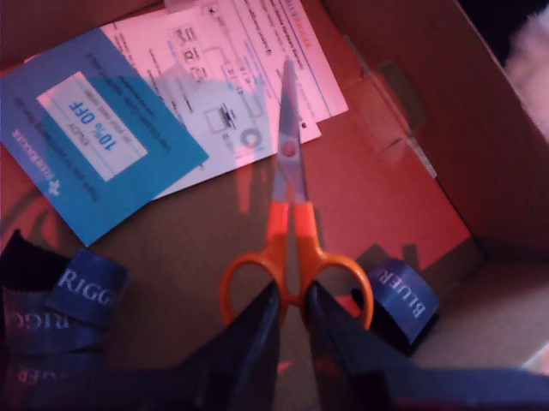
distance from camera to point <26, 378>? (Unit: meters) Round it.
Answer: around 0.12 m
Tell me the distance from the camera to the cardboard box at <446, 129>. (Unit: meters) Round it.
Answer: around 0.17 m
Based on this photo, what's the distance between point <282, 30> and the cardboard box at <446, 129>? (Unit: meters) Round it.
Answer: around 0.09 m
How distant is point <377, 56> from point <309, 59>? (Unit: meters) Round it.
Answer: around 0.03 m
